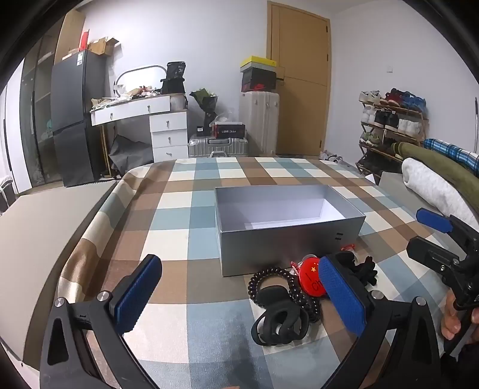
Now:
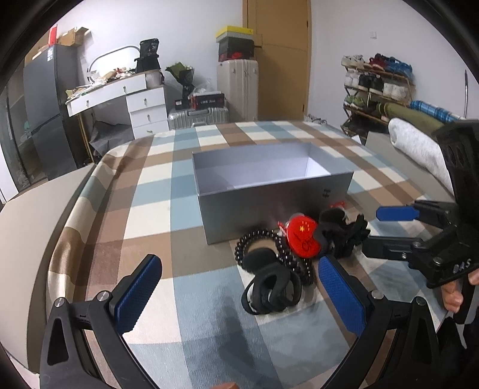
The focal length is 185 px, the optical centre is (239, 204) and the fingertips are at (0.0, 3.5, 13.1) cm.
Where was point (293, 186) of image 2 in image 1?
[308, 229]
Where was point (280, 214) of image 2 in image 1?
[294, 254]
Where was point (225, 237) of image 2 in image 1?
[241, 272]
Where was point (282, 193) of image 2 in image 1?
[297, 234]
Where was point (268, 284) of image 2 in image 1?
[278, 319]
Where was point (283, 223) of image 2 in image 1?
[296, 263]
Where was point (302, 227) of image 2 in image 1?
[314, 268]
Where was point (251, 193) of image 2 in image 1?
[269, 233]
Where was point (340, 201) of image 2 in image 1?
[351, 244]
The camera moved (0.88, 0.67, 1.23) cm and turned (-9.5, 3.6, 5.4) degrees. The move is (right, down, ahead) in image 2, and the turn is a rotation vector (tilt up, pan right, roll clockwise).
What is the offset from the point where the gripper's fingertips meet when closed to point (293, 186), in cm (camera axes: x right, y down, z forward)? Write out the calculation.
In image 1: (308, 229)
Lens distortion: small
Without the rotation = (308, 229) rotated by (9.5, -3.6, -5.4) degrees = (295, 192)
Parallax in y = 192 - 186 = 6 px, too small to triangulate
Depth by eye ≈ 17.4 cm
Right of the camera ≈ 5.3 cm
Down from the camera ≈ -1.8 cm
From the fingertips = (right, down, depth) - fingertips = (5.3, -1.8, 17.4) - (0.0, 3.5, 13.1) = (5.3, -5.3, 4.3) cm
Is that point where the fingertips would close? no
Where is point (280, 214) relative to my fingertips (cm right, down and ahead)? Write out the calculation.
In image 1: (294, 254)
Lens distortion: small
Without the rotation = (294, 254) rotated by (9.5, -3.6, -5.4) degrees = (283, 217)
Parallax in x = 283 - 280 = 3 px, too small to triangulate
Depth by eye ≈ 19.2 cm
Right of the camera = (x - centre x) * depth / focal length = (280 - 239) * 19.2 / 185 = 4.3 cm
Down from the camera = (y - centre y) * depth / focal length = (214 - 204) * 19.2 / 185 = 1.0 cm
From the fingertips = (right, down, depth) - fingertips = (4.3, 1.0, 19.2) - (0.0, 3.5, 13.1) = (4.3, -2.5, 6.1) cm
Is that point where the fingertips would close? no
